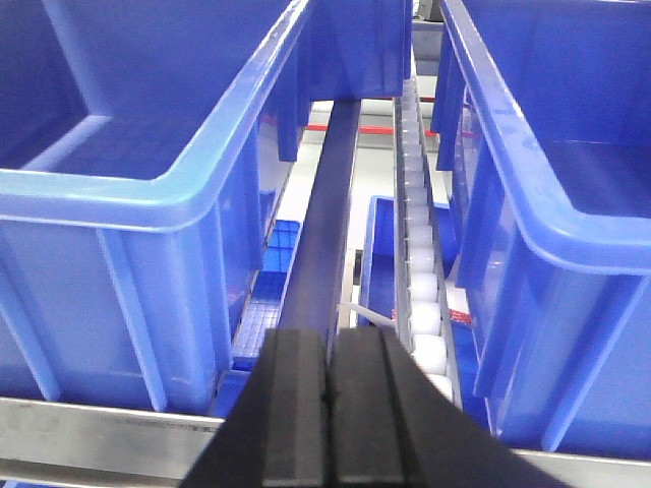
(1) Which has the lower depth value, point (x=632, y=45) or the dark steel bar near (x=326, y=203)?
A. the dark steel bar near (x=326, y=203)
B. point (x=632, y=45)
Solution: A.
(2) What's the depth of point (x=280, y=405) in this frame?
A. 5.5cm
B. 8.5cm
Solution: B.
(3) Say how far point (x=154, y=203) is from the dark steel bar near (x=326, y=203).
A. 43.6cm
B. 10.6cm
C. 27.2cm
D. 17.0cm
Solution: C.
